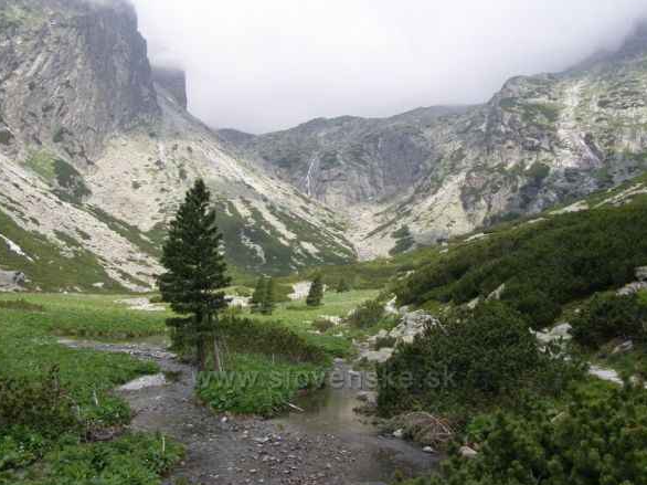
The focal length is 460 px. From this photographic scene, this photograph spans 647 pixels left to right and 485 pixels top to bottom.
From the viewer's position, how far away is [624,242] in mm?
25588

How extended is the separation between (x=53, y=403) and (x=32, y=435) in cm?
169

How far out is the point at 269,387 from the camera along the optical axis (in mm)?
23346

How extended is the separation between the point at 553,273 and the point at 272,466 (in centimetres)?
2091

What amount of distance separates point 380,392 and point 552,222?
26863 millimetres

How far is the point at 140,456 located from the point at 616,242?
85.1 ft

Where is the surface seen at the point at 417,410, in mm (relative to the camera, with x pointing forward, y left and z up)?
(19629, -4054, -7220)

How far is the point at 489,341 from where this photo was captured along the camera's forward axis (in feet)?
67.4

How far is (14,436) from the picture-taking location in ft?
46.6

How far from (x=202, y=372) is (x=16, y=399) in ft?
38.3

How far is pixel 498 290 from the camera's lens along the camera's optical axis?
1193 inches

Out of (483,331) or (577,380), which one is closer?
(577,380)

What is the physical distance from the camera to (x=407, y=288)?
48.2m

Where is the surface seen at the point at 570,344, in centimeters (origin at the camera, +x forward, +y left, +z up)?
(1986, -1072, -442)

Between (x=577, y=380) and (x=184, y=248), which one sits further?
(x=184, y=248)

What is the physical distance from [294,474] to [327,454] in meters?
2.11

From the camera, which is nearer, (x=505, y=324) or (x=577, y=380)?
(x=577, y=380)

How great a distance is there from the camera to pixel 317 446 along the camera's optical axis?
55.7ft

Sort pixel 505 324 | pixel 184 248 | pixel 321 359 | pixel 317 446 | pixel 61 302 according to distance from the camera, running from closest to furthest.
pixel 317 446 < pixel 505 324 < pixel 184 248 < pixel 321 359 < pixel 61 302

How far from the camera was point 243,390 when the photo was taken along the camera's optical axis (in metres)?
22.4

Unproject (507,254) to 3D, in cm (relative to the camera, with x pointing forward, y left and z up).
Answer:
(3786, -1518, -102)

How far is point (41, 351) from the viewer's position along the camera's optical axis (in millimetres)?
25859

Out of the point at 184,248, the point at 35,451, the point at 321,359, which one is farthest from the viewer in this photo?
the point at 321,359
